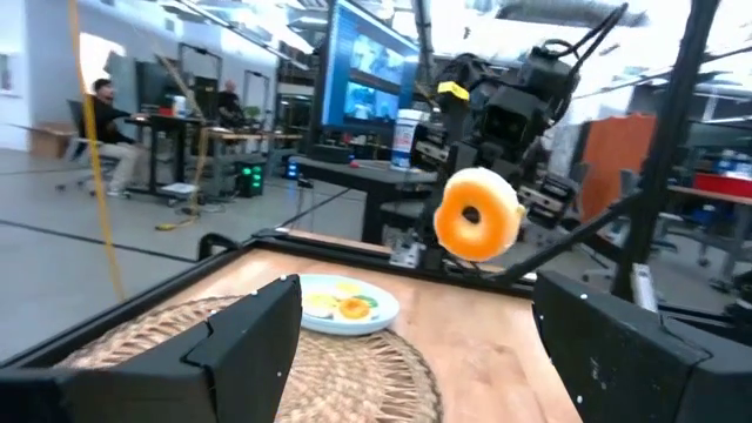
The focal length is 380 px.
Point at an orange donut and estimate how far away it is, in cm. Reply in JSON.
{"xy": [478, 189], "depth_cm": 31.8}
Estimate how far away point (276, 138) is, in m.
5.35
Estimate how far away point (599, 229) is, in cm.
69.5
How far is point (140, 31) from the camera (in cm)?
475.7
